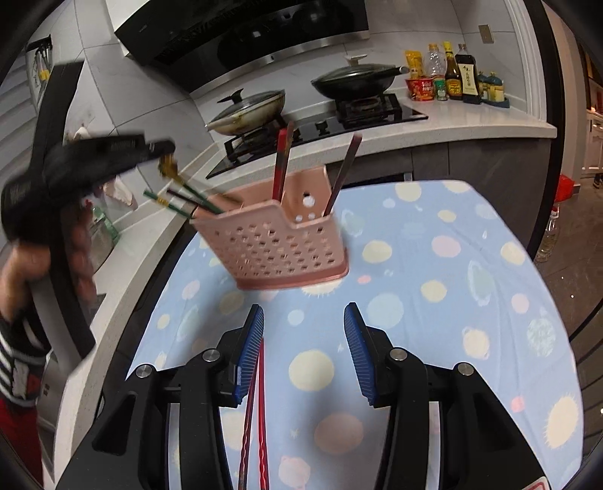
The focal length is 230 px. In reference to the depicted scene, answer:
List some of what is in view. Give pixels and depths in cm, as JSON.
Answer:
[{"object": "blue spotted cloth", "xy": [471, 271], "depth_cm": 25.4}, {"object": "gold utensil", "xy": [169, 166], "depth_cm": 19.7}, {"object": "red chopsticks", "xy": [262, 421], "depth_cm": 20.9}, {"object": "pink holder", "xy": [281, 241], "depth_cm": 28.8}]

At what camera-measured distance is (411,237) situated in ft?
1.098

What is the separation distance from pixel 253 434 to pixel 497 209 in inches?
36.99

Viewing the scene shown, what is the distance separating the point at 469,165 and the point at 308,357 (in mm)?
687

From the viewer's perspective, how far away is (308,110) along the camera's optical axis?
95.7 cm

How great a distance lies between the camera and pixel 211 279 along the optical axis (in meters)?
0.415

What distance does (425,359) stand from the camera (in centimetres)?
20.5

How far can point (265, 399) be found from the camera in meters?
0.229

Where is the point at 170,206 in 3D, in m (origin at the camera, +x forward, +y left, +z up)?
(0.263, 0.170, 0.060)

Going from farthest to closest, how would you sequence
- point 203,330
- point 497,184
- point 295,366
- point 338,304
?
point 497,184 → point 203,330 → point 338,304 → point 295,366

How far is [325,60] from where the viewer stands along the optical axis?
793 millimetres

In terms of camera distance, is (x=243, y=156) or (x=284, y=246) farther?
(x=243, y=156)

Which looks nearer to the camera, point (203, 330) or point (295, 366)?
point (295, 366)

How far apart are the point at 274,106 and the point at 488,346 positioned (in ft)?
2.852

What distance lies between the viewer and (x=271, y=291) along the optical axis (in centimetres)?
35.0

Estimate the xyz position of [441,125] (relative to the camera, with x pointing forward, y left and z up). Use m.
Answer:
(0.487, -0.381, 0.352)

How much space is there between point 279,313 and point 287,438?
17.0cm

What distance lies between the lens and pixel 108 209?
0.713 metres
